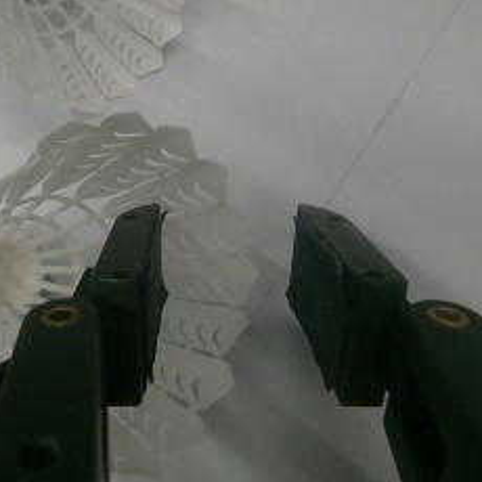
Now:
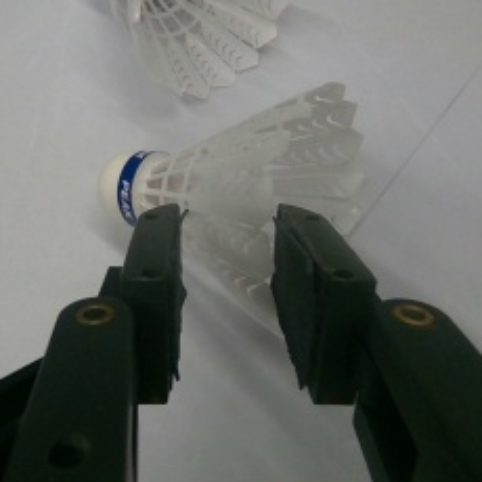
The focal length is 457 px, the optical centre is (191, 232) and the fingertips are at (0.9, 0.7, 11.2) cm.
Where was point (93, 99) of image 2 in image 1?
out of view
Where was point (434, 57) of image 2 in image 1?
[369, 52]
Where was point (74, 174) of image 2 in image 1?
out of view
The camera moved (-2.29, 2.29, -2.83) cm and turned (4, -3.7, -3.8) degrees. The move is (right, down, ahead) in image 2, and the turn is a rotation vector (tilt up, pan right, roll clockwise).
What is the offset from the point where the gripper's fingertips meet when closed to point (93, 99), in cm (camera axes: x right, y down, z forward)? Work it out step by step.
Same point in image 1: out of view, so can't triangulate
Depth ≈ 19.4 cm
Right of the camera = (x - centre x) * depth / focal length = (93 - 191) * 19.4 / 457 = -4.2 cm
Down from the camera = (y - centre y) * depth / focal length = (99 - 232) * 19.4 / 457 = -5.6 cm
From the fingertips = (right, down, depth) - fingertips = (-4.2, -5.6, 19.4) - (0.9, 0.7, 11.2) = (-5.1, -6.3, 8.2) cm
Would closing now pinch that exact spot? no
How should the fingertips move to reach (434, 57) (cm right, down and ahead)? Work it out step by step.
Same point in image 1: (369, 52)
Lens distortion: small
With the camera's turn undone = (369, 52) rotated by (-4, 3.7, 3.8) degrees = (410, 96)
Parallax in y = 96 - 57 = 39 px
Pixels from centre = 96 - 232 = -136 px
Depth = (focal length * move down - pixels from centre * move ahead) / parallax = (457 * 2.29 - (-136) * (-2.83)) / 39 = (1046.53 - 384.88) / 39 = 661.65 / 39 = 17.0 cm
Right of the camera = (x - centre x) * depth / focal length = (434 - 191) * 17.0 / 457 = 9.0 cm
Down from the camera = (y - centre y) * depth / focal length = (57 - 232) * 17.0 / 457 = -6.5 cm
From the fingertips = (right, down, depth) - fingertips = (9.0, -6.5, 17.0) - (0.9, 0.7, 11.2) = (8.1, -7.2, 5.8) cm
Would closing now pinch that exact spot? no
